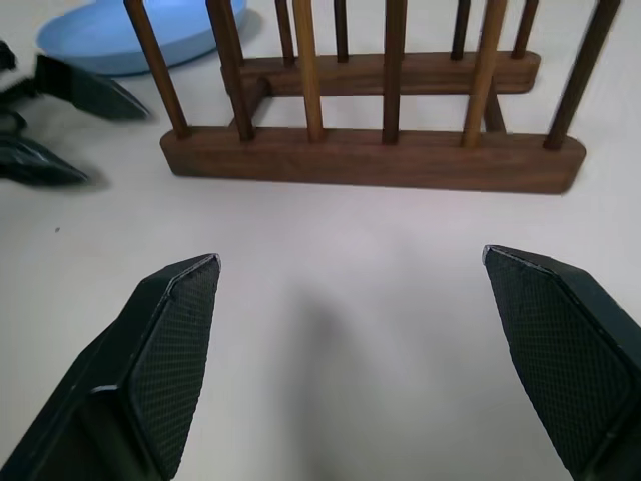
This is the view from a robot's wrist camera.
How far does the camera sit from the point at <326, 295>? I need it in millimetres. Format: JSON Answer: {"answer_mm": 162}
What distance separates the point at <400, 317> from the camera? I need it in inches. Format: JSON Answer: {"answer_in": 5.9}
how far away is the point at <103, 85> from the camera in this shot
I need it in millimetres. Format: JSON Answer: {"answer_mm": 248}
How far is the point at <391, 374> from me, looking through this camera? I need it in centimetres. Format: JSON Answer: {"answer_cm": 13.6}
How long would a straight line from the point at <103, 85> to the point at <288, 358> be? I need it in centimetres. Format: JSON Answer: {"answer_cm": 21.5}
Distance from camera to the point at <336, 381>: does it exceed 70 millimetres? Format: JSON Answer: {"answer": true}
